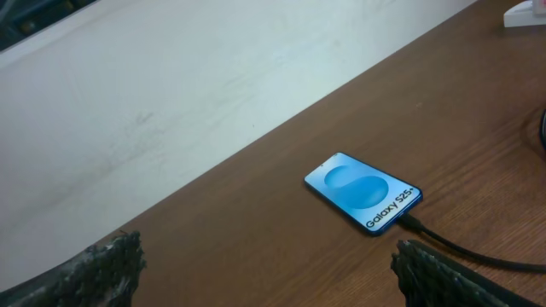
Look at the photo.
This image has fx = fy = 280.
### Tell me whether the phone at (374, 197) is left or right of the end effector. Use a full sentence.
In this image, the phone at (374, 197) sits on the gripper's right.

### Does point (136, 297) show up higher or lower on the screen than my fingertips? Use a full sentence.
Point (136, 297) is lower in the photo.

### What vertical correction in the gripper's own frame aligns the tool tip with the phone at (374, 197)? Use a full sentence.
The gripper's vertical error to the phone at (374, 197), expressed in its own frame, is 11.6cm down.

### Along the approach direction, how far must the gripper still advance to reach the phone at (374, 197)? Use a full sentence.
Ignoring sideways offset, the phone at (374, 197) is ahead of the fingertips along the gripper's pointing direction by 19.9cm.

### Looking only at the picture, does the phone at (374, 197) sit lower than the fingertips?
No.

